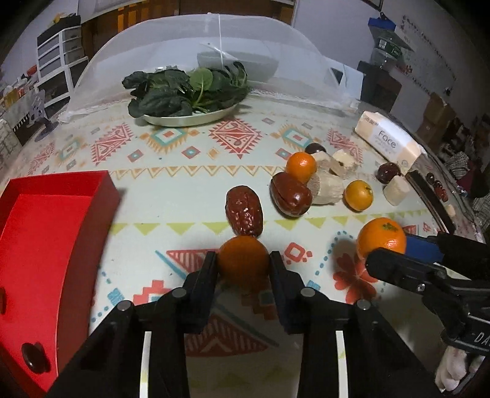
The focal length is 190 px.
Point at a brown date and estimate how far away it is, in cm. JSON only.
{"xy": [242, 208], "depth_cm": 13.9}
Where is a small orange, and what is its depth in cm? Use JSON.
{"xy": [302, 165], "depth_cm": 17.1}
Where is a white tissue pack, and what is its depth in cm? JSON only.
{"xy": [385, 136], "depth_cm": 25.4}
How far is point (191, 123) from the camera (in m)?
0.233
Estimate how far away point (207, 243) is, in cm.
14.2
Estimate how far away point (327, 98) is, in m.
0.328
